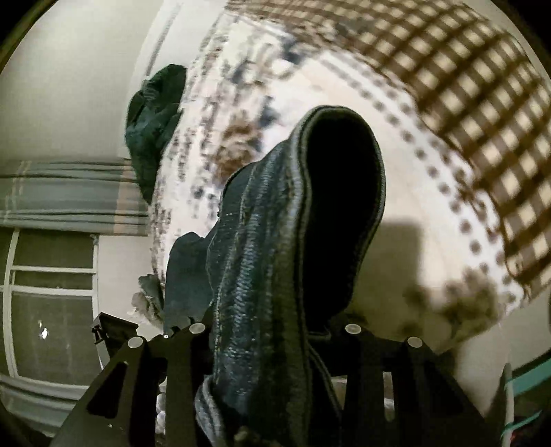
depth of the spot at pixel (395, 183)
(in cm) Close to 18.8 cm.
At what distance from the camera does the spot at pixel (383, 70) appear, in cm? It's roughly 16.5 cm from the lens.
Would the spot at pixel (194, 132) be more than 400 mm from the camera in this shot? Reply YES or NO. YES.
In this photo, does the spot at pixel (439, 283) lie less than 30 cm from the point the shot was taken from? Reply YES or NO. YES.
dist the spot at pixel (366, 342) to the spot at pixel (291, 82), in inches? I'd say 14.0 in.
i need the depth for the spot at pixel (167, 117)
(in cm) About 127.9 cm from the camera.
